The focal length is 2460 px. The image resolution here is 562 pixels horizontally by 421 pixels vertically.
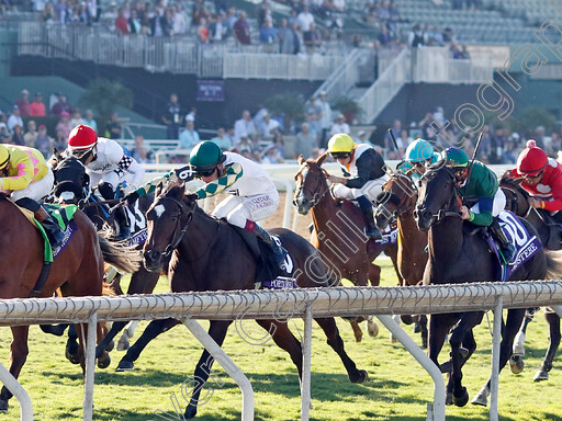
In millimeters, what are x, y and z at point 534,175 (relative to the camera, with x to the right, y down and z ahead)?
(1524, -208, 14816)

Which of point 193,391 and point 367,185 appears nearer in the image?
point 193,391

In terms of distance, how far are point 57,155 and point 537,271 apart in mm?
3166

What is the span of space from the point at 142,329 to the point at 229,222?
451 centimetres

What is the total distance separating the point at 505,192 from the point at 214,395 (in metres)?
2.63

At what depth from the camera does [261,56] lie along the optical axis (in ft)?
141

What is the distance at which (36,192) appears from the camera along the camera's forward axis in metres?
12.5

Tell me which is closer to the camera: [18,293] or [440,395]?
[440,395]

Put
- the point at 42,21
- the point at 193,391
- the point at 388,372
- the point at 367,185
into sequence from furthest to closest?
the point at 42,21, the point at 367,185, the point at 388,372, the point at 193,391

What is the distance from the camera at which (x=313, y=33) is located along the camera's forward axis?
46516 millimetres

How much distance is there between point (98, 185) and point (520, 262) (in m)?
3.36

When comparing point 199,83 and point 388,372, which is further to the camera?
point 199,83

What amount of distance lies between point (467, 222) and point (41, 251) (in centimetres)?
220

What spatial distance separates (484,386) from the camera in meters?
11.8

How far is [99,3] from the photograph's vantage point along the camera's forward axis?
151 ft

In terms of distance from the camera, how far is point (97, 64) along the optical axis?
4269 centimetres

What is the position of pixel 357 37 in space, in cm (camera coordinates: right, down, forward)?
(144, -326, 4634)

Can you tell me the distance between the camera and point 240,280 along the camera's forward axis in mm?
12146

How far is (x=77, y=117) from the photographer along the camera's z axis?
116ft

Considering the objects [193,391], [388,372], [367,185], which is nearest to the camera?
[193,391]

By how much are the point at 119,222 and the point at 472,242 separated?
3297mm

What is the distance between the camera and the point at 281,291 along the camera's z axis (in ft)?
27.8

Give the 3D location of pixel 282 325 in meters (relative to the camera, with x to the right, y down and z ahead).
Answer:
(0.01, 0.54, 11.46)
